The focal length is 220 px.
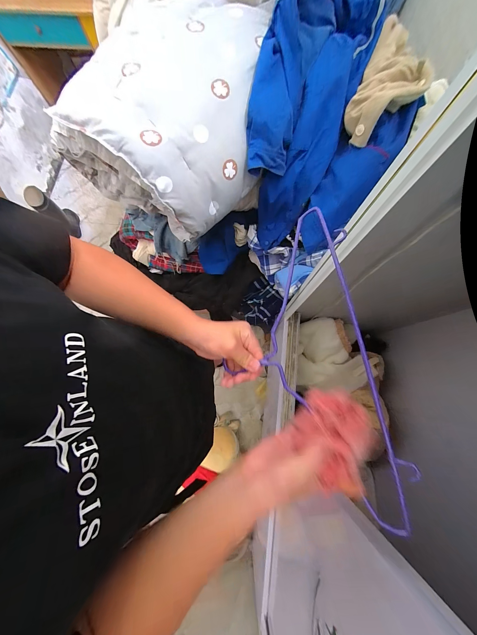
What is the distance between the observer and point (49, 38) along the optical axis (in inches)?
47.85

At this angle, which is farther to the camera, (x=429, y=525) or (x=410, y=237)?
(x=429, y=525)

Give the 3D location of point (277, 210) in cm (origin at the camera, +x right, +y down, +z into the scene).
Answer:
(12.6, -34.7, 71.4)

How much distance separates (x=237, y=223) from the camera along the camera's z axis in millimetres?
830

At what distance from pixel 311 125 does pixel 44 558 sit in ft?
3.044

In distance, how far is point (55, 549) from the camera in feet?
0.806

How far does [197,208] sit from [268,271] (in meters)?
0.394

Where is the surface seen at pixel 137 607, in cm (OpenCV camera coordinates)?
(-10.6, 30.6, 23.2)

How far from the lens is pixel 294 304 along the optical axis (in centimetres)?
82.0

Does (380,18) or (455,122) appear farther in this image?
(380,18)

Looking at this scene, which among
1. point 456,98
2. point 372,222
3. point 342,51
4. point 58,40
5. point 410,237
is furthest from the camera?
point 58,40

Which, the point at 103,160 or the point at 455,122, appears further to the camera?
the point at 103,160

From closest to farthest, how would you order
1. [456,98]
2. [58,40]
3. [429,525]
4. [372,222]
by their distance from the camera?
[456,98] < [372,222] < [429,525] < [58,40]

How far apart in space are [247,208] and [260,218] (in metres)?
0.086

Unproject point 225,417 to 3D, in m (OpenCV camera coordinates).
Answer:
(-0.076, 0.590, 1.302)

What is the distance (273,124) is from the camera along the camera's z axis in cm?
55.3

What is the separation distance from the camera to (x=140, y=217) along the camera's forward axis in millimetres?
952

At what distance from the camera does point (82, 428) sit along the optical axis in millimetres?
206

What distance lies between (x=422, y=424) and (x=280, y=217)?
3.110 feet

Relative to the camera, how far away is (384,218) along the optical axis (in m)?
0.418

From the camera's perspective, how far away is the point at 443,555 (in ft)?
1.899

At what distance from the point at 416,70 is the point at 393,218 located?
47.6 centimetres

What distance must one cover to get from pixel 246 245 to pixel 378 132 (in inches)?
19.69
